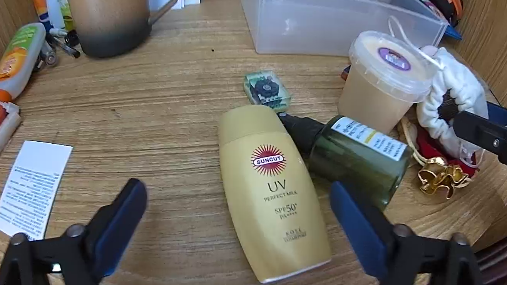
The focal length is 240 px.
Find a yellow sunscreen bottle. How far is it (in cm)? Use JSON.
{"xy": [271, 194], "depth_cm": 10.0}
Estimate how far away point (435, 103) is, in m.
0.129
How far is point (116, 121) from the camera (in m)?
0.163
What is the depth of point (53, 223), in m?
0.104
